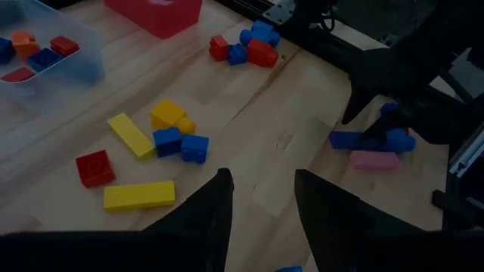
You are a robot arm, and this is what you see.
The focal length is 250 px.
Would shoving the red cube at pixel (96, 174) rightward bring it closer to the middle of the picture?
yes

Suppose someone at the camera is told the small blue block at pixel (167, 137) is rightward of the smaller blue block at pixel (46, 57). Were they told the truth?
yes

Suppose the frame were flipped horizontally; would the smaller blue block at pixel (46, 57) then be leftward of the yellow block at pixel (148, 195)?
no

